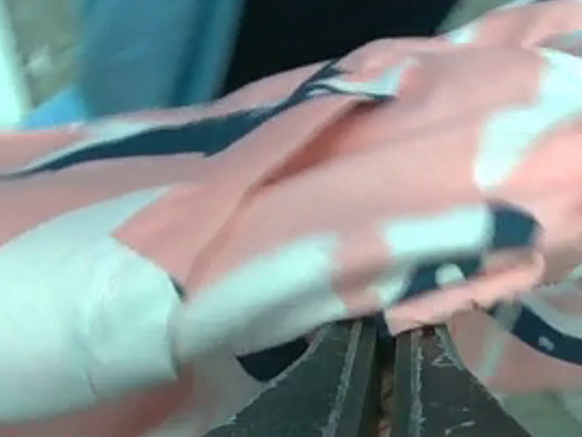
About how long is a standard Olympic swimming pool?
50 metres
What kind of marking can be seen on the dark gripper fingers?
Pale scuffs and worn edges
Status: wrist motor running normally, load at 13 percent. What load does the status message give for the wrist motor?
The wrist motor load is 13 percent.
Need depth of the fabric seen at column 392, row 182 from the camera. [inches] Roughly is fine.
around 5 inches
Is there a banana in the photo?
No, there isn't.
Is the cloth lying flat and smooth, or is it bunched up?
The cloth is bunched up with loose folds.
